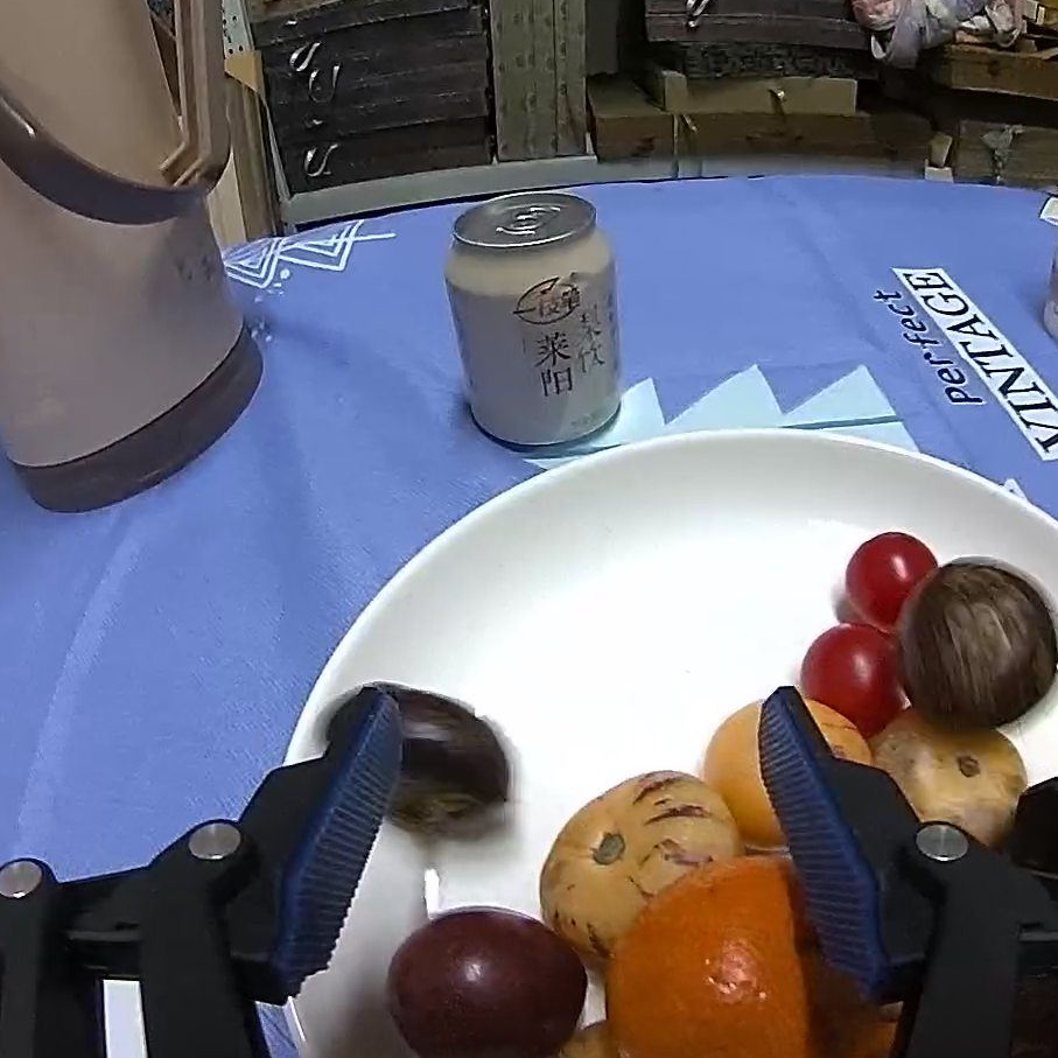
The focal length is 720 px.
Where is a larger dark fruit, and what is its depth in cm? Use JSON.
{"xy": [484, 989], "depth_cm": 11.2}
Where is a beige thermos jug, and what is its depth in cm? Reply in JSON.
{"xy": [50, 168], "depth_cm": 18.2}
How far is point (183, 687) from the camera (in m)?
0.219
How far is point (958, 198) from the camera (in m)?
0.463
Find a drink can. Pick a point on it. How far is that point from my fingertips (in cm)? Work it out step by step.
Where the fingertips would meet: pixel (580, 704), depth ≈ 13.1 cm
Drink can: pixel (530, 273), depth ≈ 23.8 cm
Ahead = object depth − fingertip depth = 23.8 − 13.1 = 10.7 cm
Right of the fingertips ≈ -1.8 cm
Down from the fingertips ≈ -11.9 cm
Distance = √(ahead² + right² + down²) = √(10.7² + (-1.8)² + (-11.9)²) = 16.1 cm
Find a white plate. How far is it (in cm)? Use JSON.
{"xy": [633, 595], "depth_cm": 22.1}
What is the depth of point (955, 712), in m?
0.142
